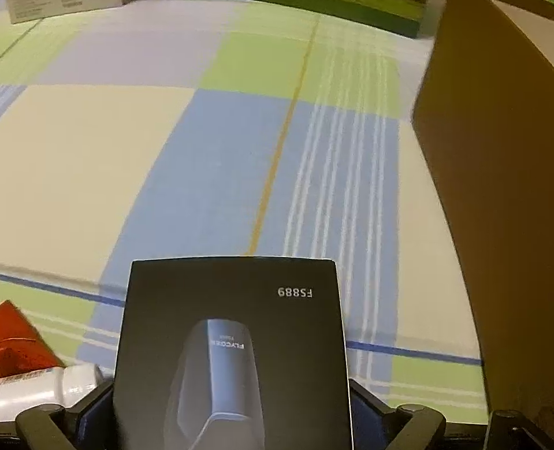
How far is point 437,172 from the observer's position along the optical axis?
0.838 feet

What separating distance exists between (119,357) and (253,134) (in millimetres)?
183

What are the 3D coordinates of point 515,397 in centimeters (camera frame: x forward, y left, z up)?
(15.5, -10.4, -6.9)

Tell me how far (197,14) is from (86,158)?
0.215 meters

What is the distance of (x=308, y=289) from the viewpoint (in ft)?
0.451

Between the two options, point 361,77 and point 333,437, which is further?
point 361,77

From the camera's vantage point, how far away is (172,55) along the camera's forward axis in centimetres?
33.0

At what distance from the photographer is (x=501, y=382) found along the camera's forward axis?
0.550 feet

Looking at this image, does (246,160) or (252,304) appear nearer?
(252,304)

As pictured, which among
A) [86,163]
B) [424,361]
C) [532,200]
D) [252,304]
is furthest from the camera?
[86,163]

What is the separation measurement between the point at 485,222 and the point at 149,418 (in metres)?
0.174

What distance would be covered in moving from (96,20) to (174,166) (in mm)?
243

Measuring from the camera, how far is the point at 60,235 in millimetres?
213

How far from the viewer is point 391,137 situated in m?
0.283

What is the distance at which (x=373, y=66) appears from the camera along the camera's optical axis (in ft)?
1.124

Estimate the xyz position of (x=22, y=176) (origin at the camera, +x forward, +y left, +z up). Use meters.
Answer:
(0.239, 0.158, 0.035)

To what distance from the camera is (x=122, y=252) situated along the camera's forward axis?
210mm

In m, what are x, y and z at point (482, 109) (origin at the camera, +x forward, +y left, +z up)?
(0.196, -0.104, 0.060)

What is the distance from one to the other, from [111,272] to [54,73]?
0.704 feet

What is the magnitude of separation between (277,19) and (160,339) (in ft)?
1.150

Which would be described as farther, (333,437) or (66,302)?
(66,302)

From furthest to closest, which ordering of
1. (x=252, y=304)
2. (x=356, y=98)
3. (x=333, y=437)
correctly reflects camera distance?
(x=356, y=98)
(x=252, y=304)
(x=333, y=437)

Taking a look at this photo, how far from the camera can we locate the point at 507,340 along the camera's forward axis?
168 mm
